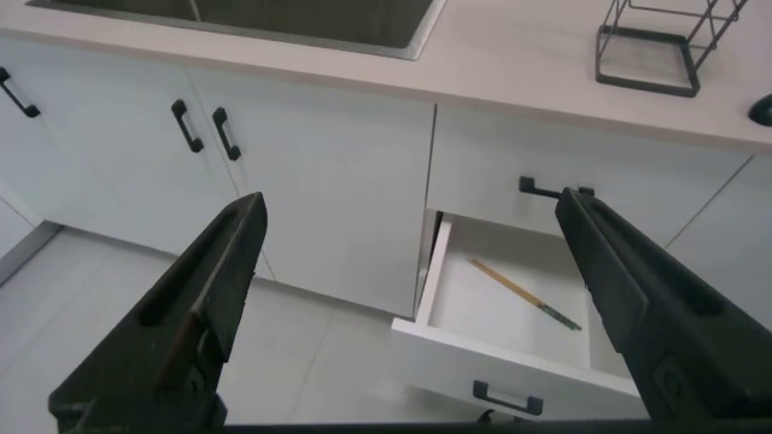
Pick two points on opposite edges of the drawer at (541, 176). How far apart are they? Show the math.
Physical size ≈ 36.3 cm
Edges: (432, 159), (706, 202)
Apparent size = sqrt((706 - 432)^2 + (202 - 159)^2) = 277 px
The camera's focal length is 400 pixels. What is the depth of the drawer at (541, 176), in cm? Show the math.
Distance = focal length * physical size / apparent size = 400 * 36.3 / 277 = 52.4 cm
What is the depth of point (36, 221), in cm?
115.8
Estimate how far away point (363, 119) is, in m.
0.570
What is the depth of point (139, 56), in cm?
57.1
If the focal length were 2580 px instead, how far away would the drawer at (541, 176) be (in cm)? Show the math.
Distance = focal length * physical size / apparent size = 2580 * 36.3 / 277 = 338.1 cm
